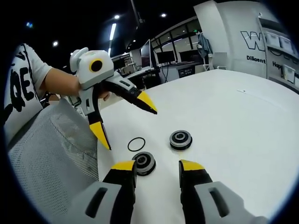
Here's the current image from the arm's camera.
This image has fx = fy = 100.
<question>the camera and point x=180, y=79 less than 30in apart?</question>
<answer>Yes.</answer>
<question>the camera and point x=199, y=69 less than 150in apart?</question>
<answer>Yes.</answer>
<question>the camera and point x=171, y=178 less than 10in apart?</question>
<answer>Yes.</answer>
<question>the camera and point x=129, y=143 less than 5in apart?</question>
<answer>No.</answer>
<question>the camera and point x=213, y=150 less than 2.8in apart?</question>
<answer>No.</answer>
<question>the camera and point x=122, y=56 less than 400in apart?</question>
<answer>Yes.</answer>
